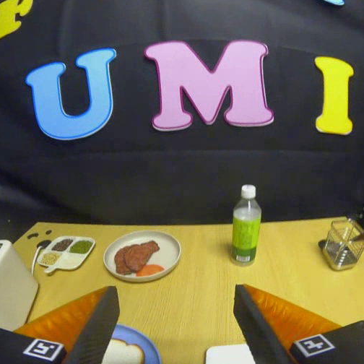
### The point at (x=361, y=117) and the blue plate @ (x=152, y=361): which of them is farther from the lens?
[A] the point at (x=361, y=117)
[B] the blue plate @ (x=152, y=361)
A

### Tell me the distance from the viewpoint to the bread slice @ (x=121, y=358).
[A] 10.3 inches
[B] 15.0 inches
A

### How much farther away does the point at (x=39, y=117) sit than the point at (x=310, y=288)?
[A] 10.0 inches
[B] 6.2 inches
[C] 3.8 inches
A

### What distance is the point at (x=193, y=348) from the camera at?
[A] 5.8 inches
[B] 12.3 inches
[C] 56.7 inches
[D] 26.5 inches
B

